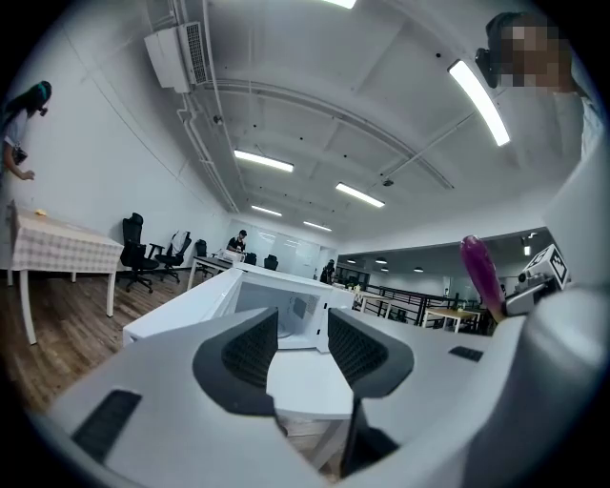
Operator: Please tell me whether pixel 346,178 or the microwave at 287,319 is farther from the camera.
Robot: pixel 346,178
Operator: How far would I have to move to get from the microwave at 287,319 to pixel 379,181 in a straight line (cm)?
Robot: 354.1 cm
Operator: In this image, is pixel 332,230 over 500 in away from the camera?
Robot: no
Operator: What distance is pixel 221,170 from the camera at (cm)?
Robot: 374.3 cm
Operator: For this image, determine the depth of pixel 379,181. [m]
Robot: 3.046 m
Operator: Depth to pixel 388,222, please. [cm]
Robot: 431.9 cm
